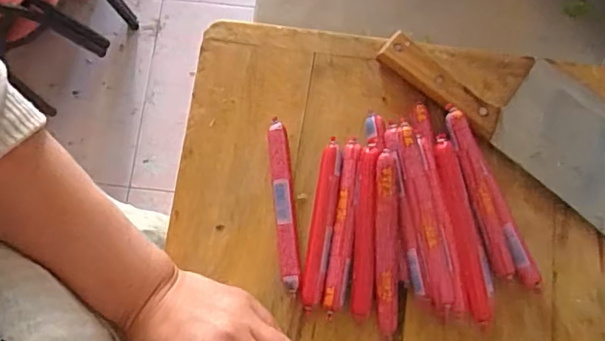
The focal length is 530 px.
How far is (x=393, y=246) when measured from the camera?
1.320 feet

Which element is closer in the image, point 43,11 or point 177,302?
point 177,302

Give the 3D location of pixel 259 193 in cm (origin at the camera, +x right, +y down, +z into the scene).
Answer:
(-3.6, 1.9, 44.1)

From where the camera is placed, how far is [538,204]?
44.2 centimetres

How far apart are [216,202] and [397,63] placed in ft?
0.621

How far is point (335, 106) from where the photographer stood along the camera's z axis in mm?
454

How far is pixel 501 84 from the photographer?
45.8 centimetres

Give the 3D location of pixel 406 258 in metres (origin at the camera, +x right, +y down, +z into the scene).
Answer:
(0.079, 0.067, 0.403)

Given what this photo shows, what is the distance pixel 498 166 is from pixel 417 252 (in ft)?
0.360

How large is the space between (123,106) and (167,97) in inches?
4.45

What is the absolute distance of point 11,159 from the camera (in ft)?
1.074

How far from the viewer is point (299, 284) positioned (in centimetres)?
41.3

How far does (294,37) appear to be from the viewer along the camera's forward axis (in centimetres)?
45.8

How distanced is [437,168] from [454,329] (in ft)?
0.414

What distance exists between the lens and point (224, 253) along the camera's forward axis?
1.392 feet

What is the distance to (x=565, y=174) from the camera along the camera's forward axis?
44.1cm

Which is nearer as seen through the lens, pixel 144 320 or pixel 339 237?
pixel 144 320

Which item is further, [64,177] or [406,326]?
[406,326]

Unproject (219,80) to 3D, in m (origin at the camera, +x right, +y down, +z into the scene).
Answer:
(-0.070, -0.076, 0.447)

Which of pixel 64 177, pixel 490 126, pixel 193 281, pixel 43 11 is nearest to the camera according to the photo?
pixel 64 177

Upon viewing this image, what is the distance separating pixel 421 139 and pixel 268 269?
0.162m

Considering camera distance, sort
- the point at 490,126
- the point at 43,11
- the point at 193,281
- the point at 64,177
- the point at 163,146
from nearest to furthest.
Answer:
the point at 64,177 < the point at 193,281 < the point at 490,126 < the point at 43,11 < the point at 163,146

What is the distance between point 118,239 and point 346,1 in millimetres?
328
